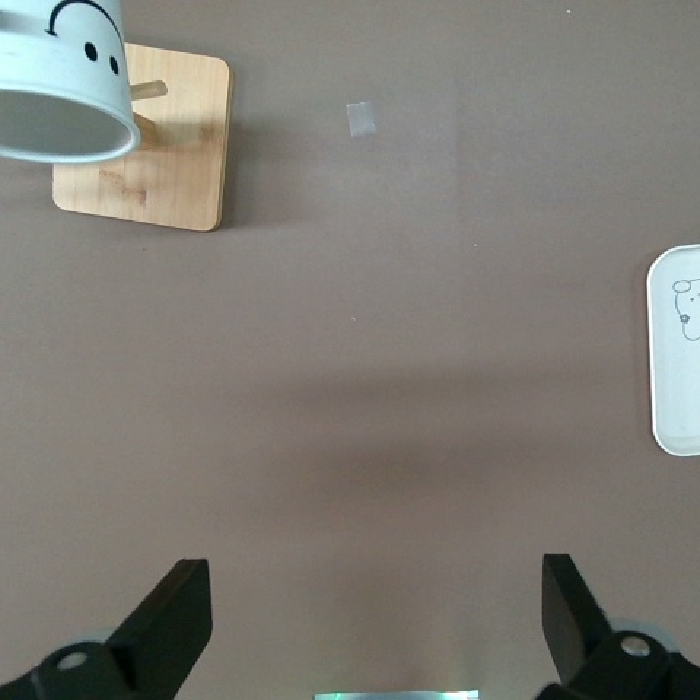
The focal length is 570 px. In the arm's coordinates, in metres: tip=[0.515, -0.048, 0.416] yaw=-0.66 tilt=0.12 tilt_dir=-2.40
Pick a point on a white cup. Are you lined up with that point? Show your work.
White cup: pixel (37, 80)
Where the gripper would land: (413, 331)
Gap right in the image: about -0.165 m
Gap up in the image: about 0.170 m
Image right, in the arm's axes = (cos(yaw), sin(yaw)) = (cos(-0.66), sin(-0.66)) = (0.790, -0.613)
Image up, in the arm's axes = (-sin(yaw), cos(yaw)) = (0.613, 0.790)
Move = gap right * image right + gap up * image up = -0.165 * (0.790, -0.613) + 0.170 * (0.613, 0.790) = (-0.026, 0.235) m
Target = tip + move = (0.515, -0.048) + (-0.026, 0.235) = (0.489, 0.187) m
Distance to move = sqrt((-0.026)^2 + 0.235^2) = 0.236 m
Lined up (within 0.02 m)? 0.236 >= 0.02, so no
